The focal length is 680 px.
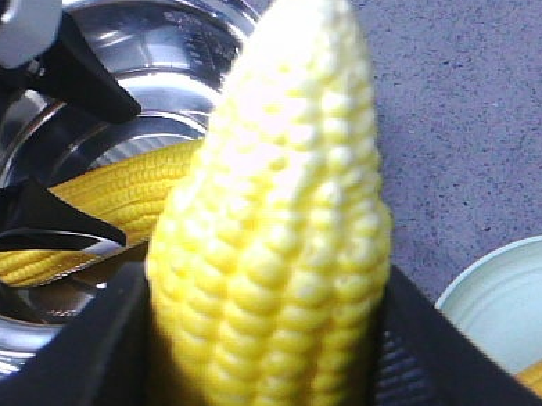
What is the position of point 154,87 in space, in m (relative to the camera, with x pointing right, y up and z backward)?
(-0.080, 0.079, -0.464)

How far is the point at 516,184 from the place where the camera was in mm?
452

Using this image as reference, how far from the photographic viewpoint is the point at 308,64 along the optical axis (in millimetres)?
93

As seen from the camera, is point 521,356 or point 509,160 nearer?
point 521,356

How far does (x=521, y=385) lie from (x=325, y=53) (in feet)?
0.16

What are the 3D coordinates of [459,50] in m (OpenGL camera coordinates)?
(0.139, 0.113, -0.502)

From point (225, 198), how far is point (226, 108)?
1.4 centimetres

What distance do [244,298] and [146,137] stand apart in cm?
39.1

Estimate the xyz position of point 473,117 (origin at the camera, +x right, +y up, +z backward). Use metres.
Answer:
(0.141, 0.060, -0.478)

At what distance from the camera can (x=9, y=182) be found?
440 mm

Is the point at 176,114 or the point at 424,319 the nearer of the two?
the point at 424,319

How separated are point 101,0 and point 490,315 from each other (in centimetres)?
30.0

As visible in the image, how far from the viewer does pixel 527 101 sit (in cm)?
47.6

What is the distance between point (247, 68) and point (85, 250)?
25.8 centimetres

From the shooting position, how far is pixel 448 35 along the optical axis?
0.51 metres

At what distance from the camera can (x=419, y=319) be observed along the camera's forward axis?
9.8 cm

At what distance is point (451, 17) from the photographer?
51.5cm

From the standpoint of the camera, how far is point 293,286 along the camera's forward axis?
0.10 metres

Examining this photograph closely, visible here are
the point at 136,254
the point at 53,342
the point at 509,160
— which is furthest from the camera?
the point at 509,160

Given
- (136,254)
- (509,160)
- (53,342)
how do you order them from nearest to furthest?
(53,342) < (136,254) < (509,160)

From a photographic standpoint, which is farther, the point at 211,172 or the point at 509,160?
the point at 509,160

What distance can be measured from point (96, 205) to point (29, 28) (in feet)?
0.49

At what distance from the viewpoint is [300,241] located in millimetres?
96
